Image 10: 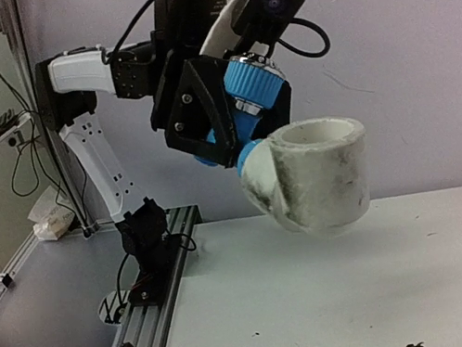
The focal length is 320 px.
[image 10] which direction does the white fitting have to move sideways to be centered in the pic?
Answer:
left
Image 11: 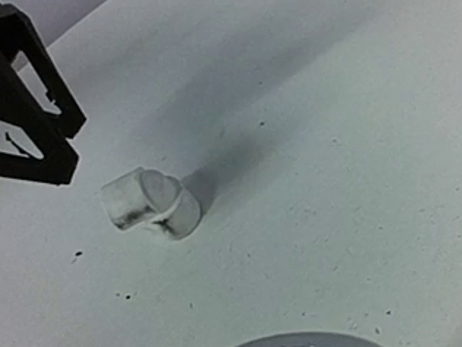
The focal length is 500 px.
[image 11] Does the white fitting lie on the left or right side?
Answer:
left
